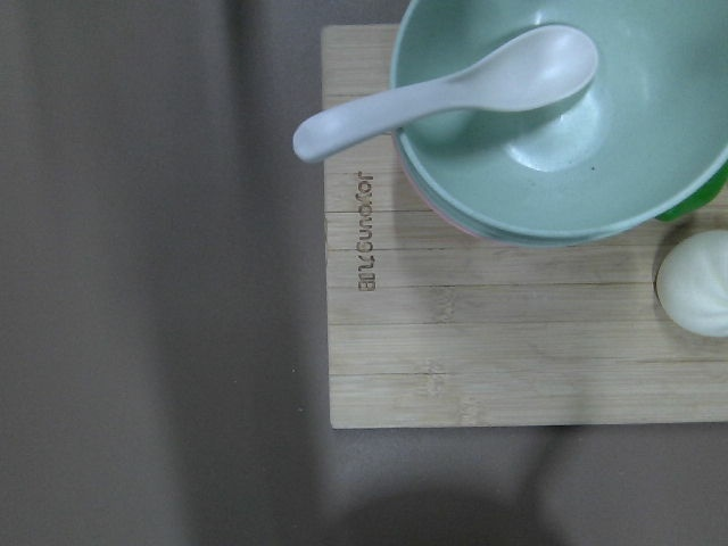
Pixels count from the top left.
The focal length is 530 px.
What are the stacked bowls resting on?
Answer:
The stacked bowls are on a wooden cutting board.
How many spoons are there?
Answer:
One
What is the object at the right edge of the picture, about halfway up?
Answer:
It is a round white object that looks like a steamed bun.
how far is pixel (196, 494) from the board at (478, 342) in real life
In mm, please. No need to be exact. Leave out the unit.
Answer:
202
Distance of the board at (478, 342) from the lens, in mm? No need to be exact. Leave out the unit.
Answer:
318
